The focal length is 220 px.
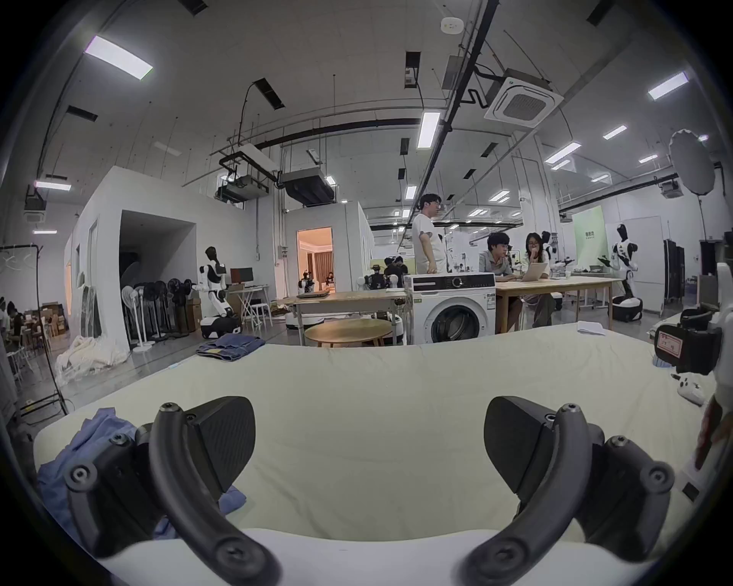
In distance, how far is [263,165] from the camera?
12.140ft

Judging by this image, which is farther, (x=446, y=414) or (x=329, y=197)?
(x=329, y=197)

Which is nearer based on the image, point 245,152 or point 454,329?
point 454,329

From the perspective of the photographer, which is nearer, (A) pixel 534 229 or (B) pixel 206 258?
(B) pixel 206 258

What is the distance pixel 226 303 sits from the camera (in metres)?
3.17

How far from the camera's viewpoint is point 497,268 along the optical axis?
206.1cm

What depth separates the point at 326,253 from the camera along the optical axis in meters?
6.60

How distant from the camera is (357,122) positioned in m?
3.15

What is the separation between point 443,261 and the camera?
77.30 inches

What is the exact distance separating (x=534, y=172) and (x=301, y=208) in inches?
291.53

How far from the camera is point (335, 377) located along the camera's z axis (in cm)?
62.5

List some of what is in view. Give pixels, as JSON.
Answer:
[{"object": "shirt", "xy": [55, 472]}]

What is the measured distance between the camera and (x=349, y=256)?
6.26 metres

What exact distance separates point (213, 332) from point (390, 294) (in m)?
3.03

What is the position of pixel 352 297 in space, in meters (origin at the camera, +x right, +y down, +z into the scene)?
(-0.095, 0.022, 1.484)

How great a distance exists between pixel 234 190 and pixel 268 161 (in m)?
1.66

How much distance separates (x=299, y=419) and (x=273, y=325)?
4118mm

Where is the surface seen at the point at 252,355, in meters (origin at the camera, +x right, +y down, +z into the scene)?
(-0.478, 0.259, 0.804)
